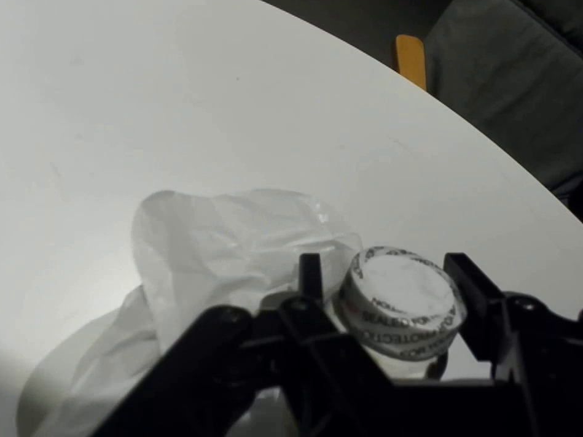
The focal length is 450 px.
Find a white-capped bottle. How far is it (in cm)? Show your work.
Pixel: (408, 290)
Opposite edges: (346, 276), (456, 334)
Size in the image = √((456 - 346)² + (334 - 276)²) = 124 px
True size ≈ 3.7 cm
Depth = focal length · true size / size in the image = 450 · 3.7 / 124 = 13.4 cm
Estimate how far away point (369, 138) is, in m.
0.346
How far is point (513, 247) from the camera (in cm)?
37.5
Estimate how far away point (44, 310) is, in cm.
17.0
